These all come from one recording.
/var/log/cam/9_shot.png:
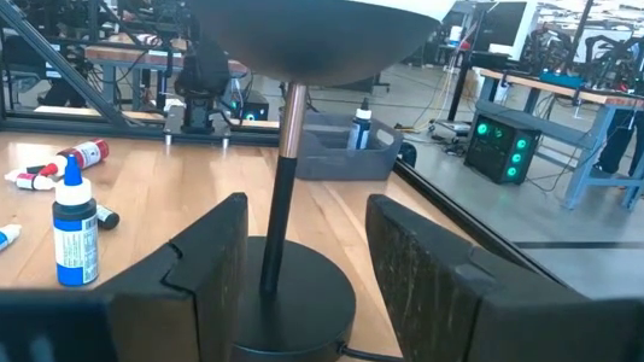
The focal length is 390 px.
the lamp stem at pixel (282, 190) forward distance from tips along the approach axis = 18 centimeters
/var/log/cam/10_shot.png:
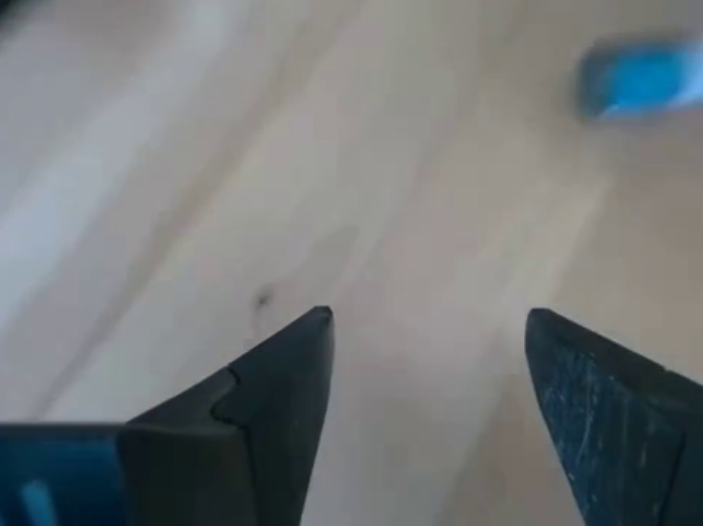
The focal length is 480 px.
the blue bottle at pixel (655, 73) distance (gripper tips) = 9 centimeters
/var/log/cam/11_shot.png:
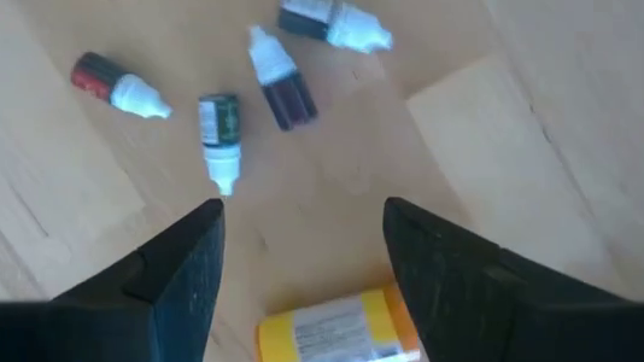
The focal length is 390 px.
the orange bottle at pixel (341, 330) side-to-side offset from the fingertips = right by 2 centimeters
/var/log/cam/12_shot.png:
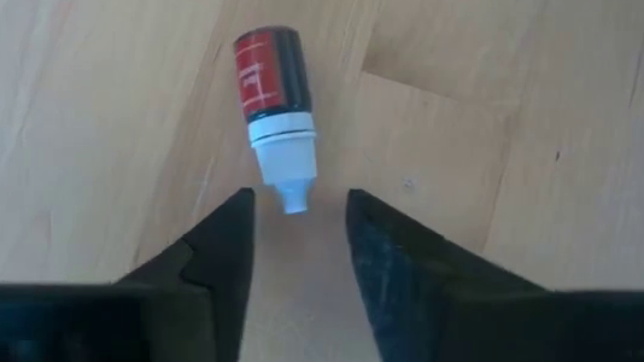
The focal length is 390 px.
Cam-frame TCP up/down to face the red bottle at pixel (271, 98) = up
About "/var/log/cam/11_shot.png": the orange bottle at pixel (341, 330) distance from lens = 18 centimeters
